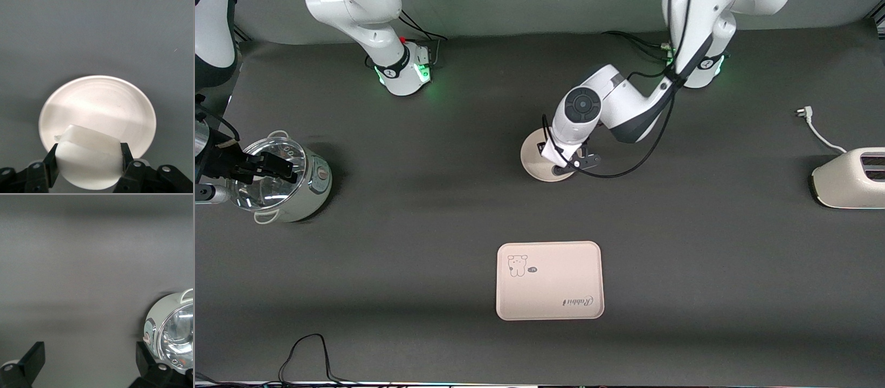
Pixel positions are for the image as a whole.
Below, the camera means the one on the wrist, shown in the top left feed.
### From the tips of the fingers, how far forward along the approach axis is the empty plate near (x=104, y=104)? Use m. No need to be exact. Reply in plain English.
Measured along the approach axis, the fingertips are short of the empty plate near (x=104, y=104) by 0.11 m.

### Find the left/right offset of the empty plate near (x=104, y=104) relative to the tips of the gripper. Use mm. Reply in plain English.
To line the gripper up with the empty plate near (x=104, y=104), it needs to move 16 mm to the right.

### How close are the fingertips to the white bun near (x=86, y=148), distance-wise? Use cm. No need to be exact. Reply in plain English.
The straight-line distance between the gripper tips and the white bun near (x=86, y=148) is 5 cm.

